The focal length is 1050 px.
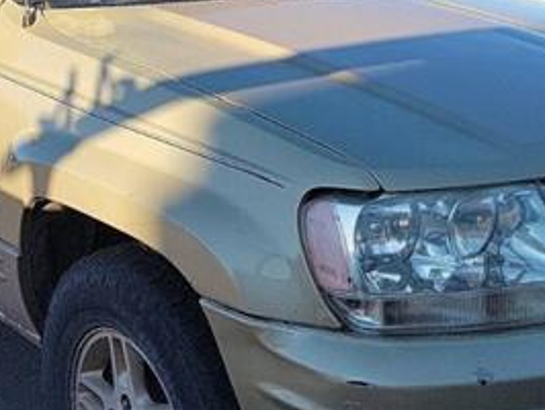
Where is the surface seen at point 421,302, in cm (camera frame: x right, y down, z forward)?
(29, 19, 203)

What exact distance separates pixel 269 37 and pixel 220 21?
201 millimetres

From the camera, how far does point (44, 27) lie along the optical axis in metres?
2.76

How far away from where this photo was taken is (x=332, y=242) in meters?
2.02

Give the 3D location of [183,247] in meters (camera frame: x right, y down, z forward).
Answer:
(-0.19, 0.09, 2.17)

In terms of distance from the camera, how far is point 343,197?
203cm

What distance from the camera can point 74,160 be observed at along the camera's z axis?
8.13ft

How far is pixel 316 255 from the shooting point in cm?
202

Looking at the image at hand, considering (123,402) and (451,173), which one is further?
(123,402)

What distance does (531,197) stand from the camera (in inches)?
81.9

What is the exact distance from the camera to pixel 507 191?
6.79 ft

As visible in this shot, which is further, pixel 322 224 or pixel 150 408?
pixel 150 408

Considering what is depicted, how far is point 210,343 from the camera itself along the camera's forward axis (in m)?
2.25

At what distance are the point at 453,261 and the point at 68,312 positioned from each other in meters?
1.03

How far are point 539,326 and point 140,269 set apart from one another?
90cm

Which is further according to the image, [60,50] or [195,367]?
[60,50]

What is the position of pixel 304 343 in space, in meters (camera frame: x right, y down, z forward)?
(0.06, 0.27, 2.01)

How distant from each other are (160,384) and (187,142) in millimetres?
561

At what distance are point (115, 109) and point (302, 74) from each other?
0.44 metres

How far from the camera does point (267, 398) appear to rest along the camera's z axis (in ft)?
6.78

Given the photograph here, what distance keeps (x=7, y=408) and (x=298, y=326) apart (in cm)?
191
